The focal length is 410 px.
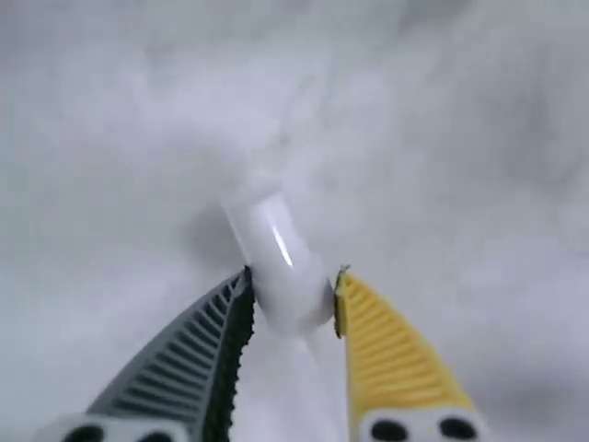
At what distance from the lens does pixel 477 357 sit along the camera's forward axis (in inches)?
6.88

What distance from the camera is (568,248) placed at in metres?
0.17

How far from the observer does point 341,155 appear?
147 millimetres

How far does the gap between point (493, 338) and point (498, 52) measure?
0.371 ft

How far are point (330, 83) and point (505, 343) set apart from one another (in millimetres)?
130

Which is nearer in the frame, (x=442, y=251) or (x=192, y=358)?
(x=192, y=358)

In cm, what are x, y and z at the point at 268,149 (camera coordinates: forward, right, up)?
(14.3, -1.0, 2.5)

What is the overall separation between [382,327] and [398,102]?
0.268 ft

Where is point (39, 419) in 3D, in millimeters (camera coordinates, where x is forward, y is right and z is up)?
(162, -101, -77)

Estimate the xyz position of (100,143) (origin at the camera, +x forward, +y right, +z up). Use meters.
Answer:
(0.137, -0.064, 0.026)

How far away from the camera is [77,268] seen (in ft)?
0.49

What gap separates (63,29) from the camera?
129 mm

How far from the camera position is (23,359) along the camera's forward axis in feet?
0.51

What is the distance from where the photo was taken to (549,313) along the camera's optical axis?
178 millimetres

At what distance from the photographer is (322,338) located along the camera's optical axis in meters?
0.16

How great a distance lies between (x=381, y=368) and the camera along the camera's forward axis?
0.302 ft

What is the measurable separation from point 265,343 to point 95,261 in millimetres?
70

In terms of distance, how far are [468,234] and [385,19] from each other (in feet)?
0.28

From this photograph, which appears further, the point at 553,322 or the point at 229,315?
the point at 553,322
